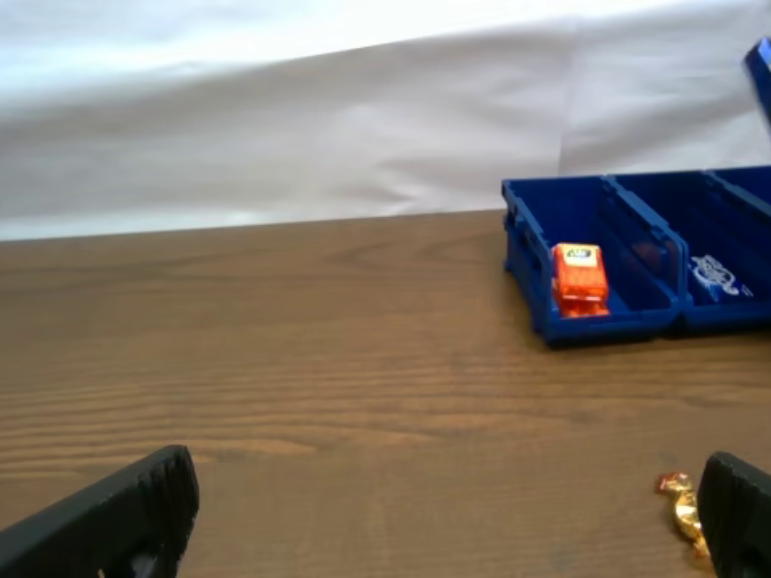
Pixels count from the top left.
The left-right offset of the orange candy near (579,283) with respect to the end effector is 9.1 cm to the right.
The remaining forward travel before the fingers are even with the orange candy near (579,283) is 29.9 cm.
